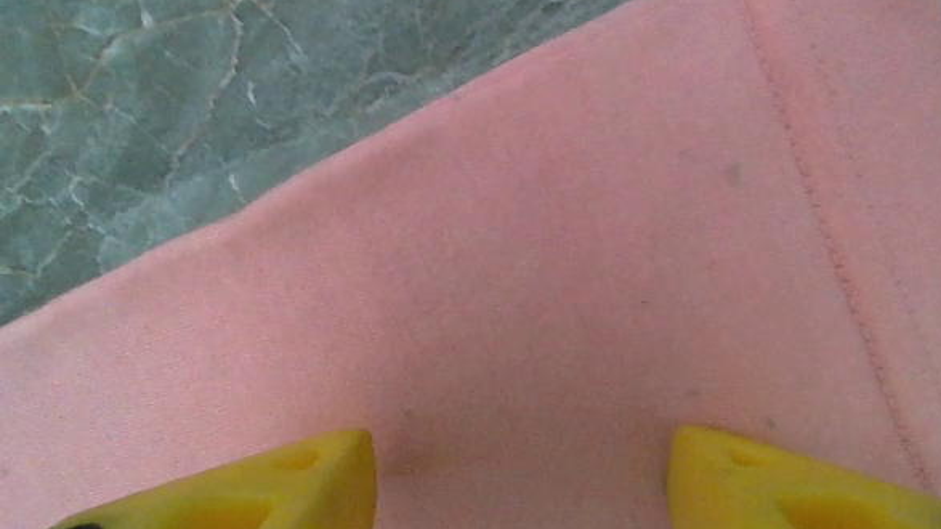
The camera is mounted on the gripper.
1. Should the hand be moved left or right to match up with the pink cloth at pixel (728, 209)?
Right.
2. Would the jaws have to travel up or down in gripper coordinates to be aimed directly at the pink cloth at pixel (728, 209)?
Up.
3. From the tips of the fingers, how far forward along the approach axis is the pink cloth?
13 mm.
